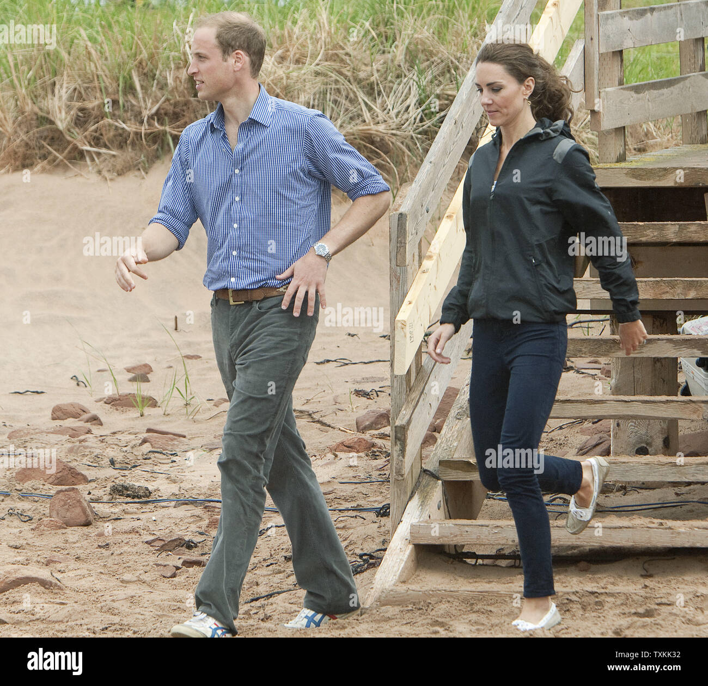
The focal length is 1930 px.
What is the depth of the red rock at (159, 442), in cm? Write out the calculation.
Edges: (141, 440), (184, 444)
Actual span ≈ 29.2 cm
Span in pixels = √((184 − 141)² + (444 − 440)²) = 43 px
Depth = focal length × actual span / span in pixels = 1930 × 29.2 / 43 = 1310.6 cm
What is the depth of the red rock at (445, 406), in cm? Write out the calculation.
Edges: (452, 386), (435, 422)
Actual span ≈ 28.4 cm
Span in pixels = √((452 − 435)² + (422 − 386)²) = 40 px
Depth = focal length × actual span / span in pixels = 1930 × 28.4 / 40 = 1370.3 cm
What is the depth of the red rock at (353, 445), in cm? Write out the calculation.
Edges: (329, 448), (383, 445)
Actual span ≈ 34.5 cm
Span in pixels = √((383 − 329)² + (448 − 445)²) = 54 px
Depth = focal length × actual span / span in pixels = 1930 × 34.5 / 54 = 1233.1 cm
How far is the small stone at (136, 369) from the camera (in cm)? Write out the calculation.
Edges: (123, 368), (152, 369)
Actual span ≈ 24.9 cm
Span in pixels = √((152 − 123)² + (369 − 368)²) = 29 px
Depth = focal length × actual span / span in pixels = 1930 × 24.9 / 29 = 1657.1 cm
